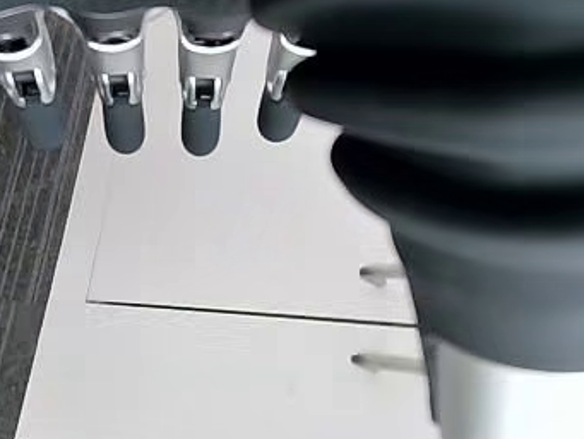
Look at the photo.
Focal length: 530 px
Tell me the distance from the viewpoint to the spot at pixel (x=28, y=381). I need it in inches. Close to 25 inches.
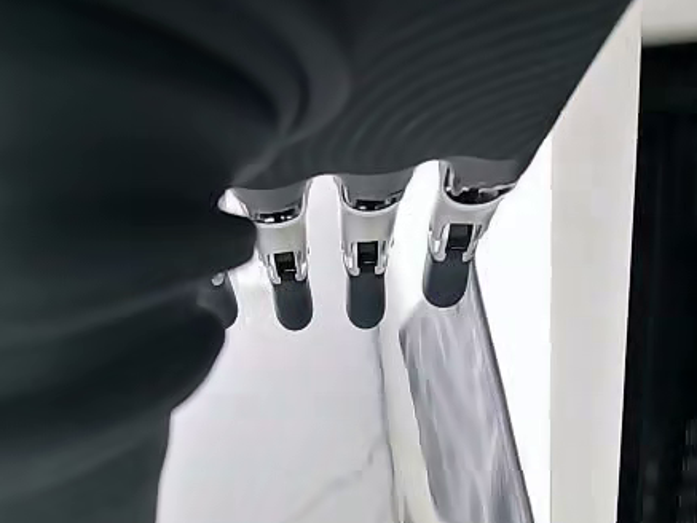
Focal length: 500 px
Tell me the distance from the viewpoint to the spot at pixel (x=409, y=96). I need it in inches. Close to 3 inches.
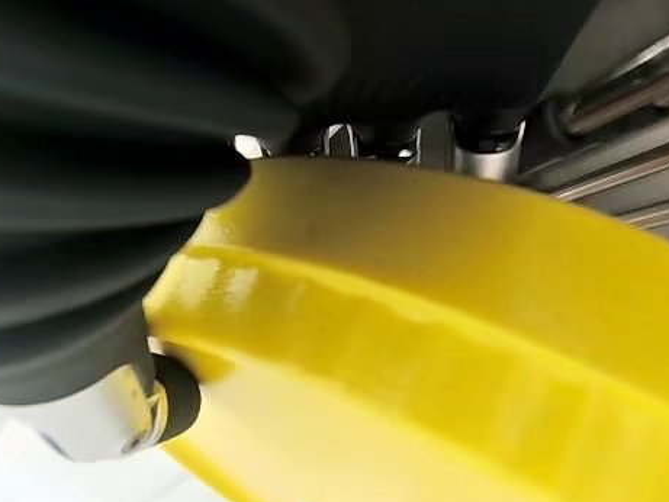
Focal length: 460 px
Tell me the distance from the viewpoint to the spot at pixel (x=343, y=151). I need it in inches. Close to 5 inches.
